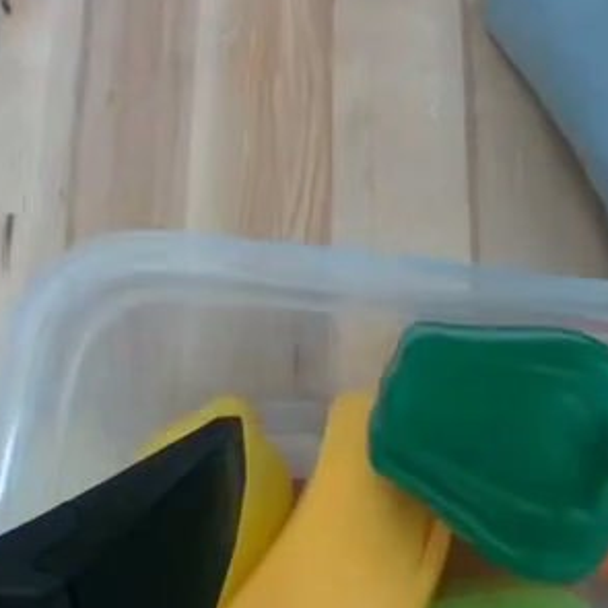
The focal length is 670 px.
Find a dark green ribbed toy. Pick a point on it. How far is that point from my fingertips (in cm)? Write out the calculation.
Where the fingertips would meet: pixel (433, 443), depth ≈ 11.0 cm
Dark green ribbed toy: pixel (510, 402), depth ≈ 12.1 cm
Forward = object depth - fingertip depth = 12.1 - 11.0 = 1.1 cm
Right of the fingertips ≈ 1.5 cm
Down from the fingertips ≈ -0.5 cm
Straight-line distance = sqrt(forward^2 + right^2 + down^2) = sqrt(1.1^2 + 1.5^2 + (-0.5)^2) = 1.9 cm
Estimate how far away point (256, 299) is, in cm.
13.7
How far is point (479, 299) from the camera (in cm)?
13.4
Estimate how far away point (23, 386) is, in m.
0.119
